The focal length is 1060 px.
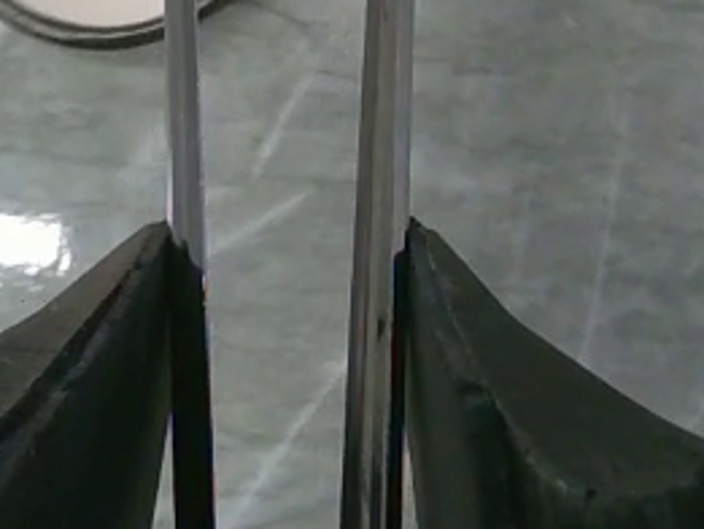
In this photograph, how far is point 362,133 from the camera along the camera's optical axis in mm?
273

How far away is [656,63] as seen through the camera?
0.282 meters

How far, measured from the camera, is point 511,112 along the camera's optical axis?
28.2 cm

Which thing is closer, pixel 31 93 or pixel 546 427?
pixel 546 427

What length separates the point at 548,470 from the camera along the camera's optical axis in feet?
0.229

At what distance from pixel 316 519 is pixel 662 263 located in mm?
118

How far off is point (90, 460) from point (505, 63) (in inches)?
8.03

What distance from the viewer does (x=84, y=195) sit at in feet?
0.916

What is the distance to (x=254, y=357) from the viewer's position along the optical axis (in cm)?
29.1

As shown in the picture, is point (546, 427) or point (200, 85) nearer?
point (546, 427)

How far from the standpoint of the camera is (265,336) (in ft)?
0.953

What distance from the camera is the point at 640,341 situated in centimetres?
29.8

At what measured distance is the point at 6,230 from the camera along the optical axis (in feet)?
0.918

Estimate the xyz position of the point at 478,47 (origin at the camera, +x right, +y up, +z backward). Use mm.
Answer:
(34, 58, -278)

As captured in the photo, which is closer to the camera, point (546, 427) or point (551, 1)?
point (546, 427)

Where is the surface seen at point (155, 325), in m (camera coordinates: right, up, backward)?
(-0.024, -0.007, -0.130)

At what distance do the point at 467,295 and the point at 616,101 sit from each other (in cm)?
18.2

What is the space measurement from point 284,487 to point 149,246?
17.6 cm

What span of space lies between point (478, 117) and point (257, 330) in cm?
8.2

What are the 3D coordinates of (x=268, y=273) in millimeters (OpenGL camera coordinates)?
(-23, -2, -287)

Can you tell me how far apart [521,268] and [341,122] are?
0.207 ft
